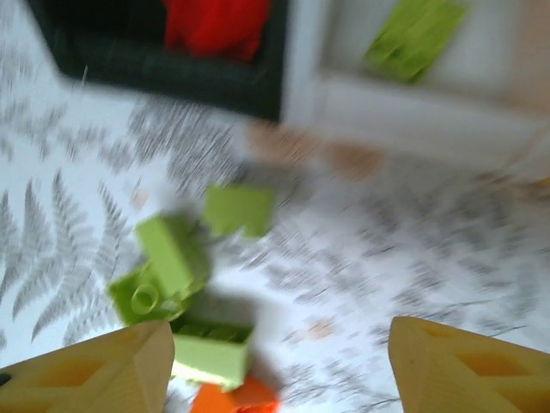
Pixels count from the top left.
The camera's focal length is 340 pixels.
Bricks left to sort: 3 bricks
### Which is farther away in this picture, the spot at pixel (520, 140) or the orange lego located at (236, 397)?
The orange lego located at (236, 397).

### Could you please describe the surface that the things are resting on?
It is a white surface printed with grey fern and leaf patterns.

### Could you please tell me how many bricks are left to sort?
3 bricks

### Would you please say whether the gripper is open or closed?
The gripper is open, with a wide gap between its two fingers.

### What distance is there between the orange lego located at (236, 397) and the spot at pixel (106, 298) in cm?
9.6 centimetres.

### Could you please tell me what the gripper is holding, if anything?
The gripper does not appear to be holding anything.

